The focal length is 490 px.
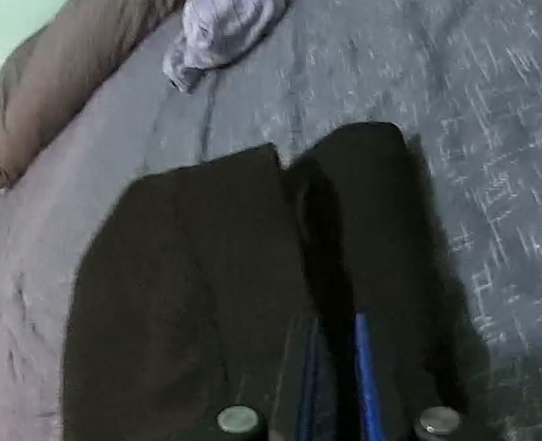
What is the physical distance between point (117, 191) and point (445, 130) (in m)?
0.431

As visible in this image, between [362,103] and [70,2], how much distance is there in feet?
3.280

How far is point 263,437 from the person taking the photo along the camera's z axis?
0.272ft

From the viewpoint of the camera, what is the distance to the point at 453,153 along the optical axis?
21.3 centimetres

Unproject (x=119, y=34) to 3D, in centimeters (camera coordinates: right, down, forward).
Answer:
(-31.2, -36.4, 89.8)

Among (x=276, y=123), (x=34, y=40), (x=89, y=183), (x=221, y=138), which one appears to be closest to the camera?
(x=276, y=123)

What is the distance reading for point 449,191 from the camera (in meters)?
0.205

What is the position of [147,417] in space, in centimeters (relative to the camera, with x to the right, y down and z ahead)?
(-5.4, 8.3, 19.2)

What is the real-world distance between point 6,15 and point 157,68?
84.2cm

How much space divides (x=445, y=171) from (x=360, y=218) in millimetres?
54

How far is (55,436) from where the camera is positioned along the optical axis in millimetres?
392

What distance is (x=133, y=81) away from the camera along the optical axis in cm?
80.2

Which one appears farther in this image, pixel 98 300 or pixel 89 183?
pixel 89 183

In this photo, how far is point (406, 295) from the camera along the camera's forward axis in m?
0.166

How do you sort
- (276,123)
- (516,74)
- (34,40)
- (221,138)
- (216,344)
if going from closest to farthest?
(216,344)
(516,74)
(276,123)
(221,138)
(34,40)

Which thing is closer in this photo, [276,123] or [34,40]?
[276,123]

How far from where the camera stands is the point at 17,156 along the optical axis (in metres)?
1.194

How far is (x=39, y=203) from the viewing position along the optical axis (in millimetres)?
922

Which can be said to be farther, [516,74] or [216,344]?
[516,74]

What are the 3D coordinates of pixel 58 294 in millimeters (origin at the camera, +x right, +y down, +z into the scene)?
(-258, 90, 548)

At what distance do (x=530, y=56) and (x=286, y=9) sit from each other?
318 mm

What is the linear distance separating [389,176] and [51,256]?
589mm

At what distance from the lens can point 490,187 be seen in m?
0.188
